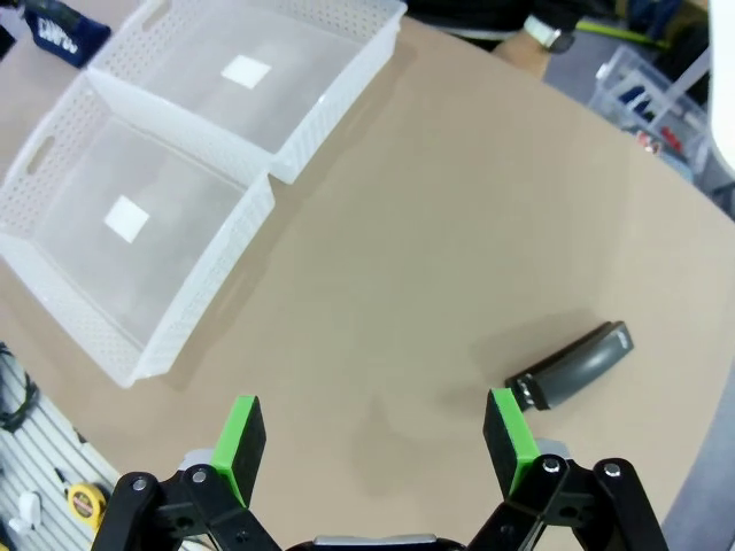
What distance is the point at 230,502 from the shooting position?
8.5 cm

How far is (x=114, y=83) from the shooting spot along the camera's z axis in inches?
13.16

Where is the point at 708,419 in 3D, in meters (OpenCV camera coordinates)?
(0.366, 0.145, 0.324)

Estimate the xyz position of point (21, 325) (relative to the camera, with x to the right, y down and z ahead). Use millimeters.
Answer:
(-410, 48, 368)

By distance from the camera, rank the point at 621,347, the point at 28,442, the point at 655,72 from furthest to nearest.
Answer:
1. the point at 655,72
2. the point at 28,442
3. the point at 621,347

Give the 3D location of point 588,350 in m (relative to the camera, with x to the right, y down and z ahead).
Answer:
(0.178, 0.053, 0.303)

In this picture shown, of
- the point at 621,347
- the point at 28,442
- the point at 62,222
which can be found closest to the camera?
the point at 621,347

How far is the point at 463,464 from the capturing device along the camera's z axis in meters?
0.331

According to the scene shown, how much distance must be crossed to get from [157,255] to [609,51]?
2012 mm

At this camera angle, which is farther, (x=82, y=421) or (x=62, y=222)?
(x=62, y=222)

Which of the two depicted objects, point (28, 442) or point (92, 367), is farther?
point (28, 442)

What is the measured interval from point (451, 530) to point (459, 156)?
1.141 ft

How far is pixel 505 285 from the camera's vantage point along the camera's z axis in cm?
35.9

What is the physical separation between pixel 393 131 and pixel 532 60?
26.5 centimetres

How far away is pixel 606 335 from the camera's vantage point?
0.309 metres

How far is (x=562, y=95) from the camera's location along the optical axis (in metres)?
0.397

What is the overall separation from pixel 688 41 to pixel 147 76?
1865 mm

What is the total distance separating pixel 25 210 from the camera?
361 millimetres

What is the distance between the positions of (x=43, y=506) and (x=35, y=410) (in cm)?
16.3

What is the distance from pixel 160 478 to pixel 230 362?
0.140m

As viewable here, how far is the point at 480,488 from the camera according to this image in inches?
12.82

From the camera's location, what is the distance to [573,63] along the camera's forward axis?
1.458 metres

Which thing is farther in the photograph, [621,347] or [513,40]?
[513,40]
